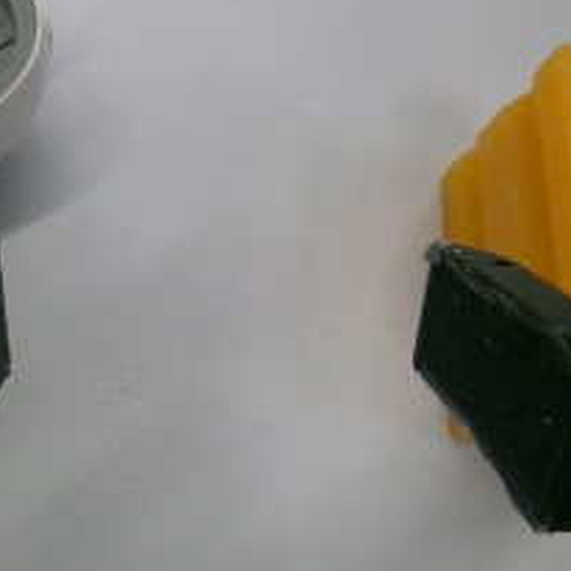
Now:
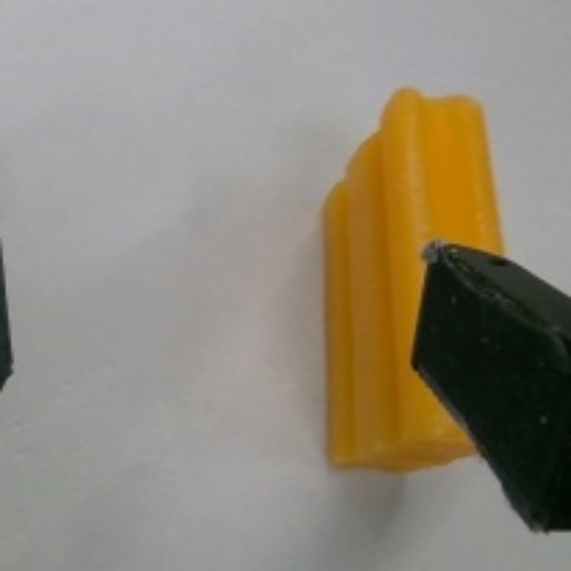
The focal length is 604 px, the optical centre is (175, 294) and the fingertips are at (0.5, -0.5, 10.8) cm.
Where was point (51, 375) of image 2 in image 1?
[165, 324]
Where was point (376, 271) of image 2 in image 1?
[528, 230]
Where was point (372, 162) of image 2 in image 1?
[524, 120]
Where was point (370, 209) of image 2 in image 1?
[518, 169]
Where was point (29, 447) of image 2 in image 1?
[143, 394]
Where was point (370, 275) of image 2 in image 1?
[517, 236]
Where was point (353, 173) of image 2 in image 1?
[489, 139]
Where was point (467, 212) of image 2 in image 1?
out of view
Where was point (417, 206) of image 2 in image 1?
out of view
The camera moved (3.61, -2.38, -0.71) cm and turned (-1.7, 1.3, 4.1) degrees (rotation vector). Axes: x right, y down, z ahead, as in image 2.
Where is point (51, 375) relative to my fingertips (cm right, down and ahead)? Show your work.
Match in image 1: (165, 324)
Lens distortion: small
Corrected for the turn = (165, 324) rotated by (1.7, -1.3, -4.1) degrees = (153, 307)
Disparity in x = 153 - 51 = 102 px
Pixels from centre = 153 - 175 = -22 px
Depth = (focal length * move right - pixels from centre * move ahead) / disparity = (604 * 3.61 - (-22) * (-0.71)) / 102 = (2180.44 - 15.62) / 102 = 2164.82 / 102 = 21.2 cm
Right of the camera = (x - centre x) * depth / focal length = (51 - 175) * 21.2 / 604 = -4.4 cm
Down from the camera = (y - centre y) * depth / focal length = (375 - 294) * 21.2 / 604 = 2.8 cm
Offset = (right, down, depth) - fingertips = (-4.4, 2.8, 21.2) - (0.5, -0.5, 10.8) = (-4.9, 3.3, 10.4) cm
Between the fingers? no
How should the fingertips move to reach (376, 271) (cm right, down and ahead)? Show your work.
Match in image 1: (528, 230)
Lens distortion: small
Corrected for the turn = (528, 230) rotated by (1.7, -1.3, -4.1) degrees = (505, 188)
Disparity in x = 505 - 376 = 129 px
Pixels from centre = 505 - 175 = 330 px
Depth = (focal length * move right - pixels from centre * move ahead) / disparity = (604 * 3.61 - 330 * (-0.71)) / 129 = (2180.44 - (-234.3)) / 129 = 2414.74 / 129 = 18.7 cm
Right of the camera = (x - centre x) * depth / focal length = (376 - 175) * 18.7 / 604 = 6.2 cm
Down from the camera = (y - centre y) * depth / focal length = (271 - 294) * 18.7 / 604 = -0.7 cm
Offset = (right, down, depth) - fingertips = (6.2, -0.7, 18.7) - (0.5, -0.5, 10.8) = (5.7, -0.2, 7.9) cm
Between the fingers? no
